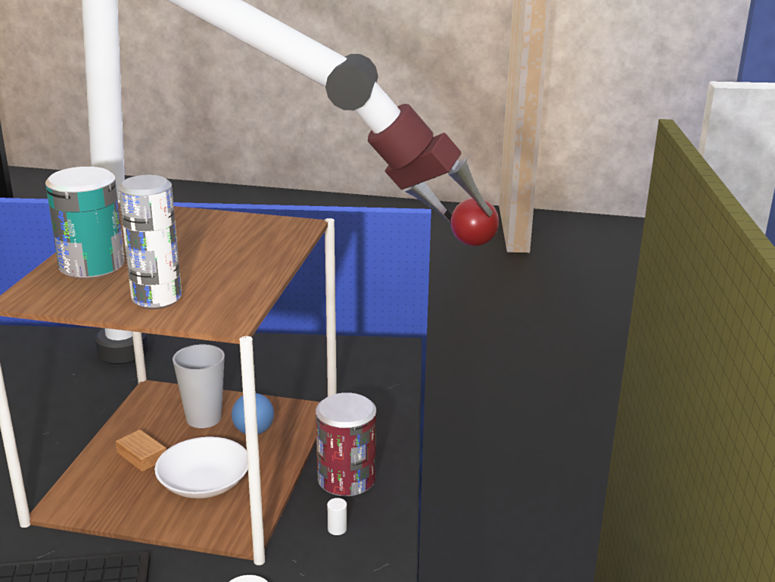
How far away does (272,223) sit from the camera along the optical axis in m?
1.234

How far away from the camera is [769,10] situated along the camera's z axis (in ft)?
10.148

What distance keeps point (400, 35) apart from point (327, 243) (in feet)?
8.645

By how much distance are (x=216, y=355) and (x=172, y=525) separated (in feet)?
0.864

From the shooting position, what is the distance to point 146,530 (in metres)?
1.122

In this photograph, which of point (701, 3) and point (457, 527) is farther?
point (701, 3)

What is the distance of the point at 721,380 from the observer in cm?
107.6

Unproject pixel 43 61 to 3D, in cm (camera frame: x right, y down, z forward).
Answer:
(-145.7, -96.9, 405.8)

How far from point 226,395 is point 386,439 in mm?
249

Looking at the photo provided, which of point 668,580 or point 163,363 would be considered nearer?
point 668,580

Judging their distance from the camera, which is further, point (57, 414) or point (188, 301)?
point (57, 414)

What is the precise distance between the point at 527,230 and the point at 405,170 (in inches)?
87.94

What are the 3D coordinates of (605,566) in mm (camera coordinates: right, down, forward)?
(383, 482, 1680)

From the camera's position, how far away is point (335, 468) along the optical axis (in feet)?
3.845

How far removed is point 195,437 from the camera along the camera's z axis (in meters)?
1.291

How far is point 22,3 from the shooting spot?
396.3cm

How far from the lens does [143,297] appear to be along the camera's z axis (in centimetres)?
100.6

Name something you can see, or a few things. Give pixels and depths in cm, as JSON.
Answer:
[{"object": "block", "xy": [140, 449], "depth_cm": 123.0}, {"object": "cylinder", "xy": [337, 516], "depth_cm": 111.6}]
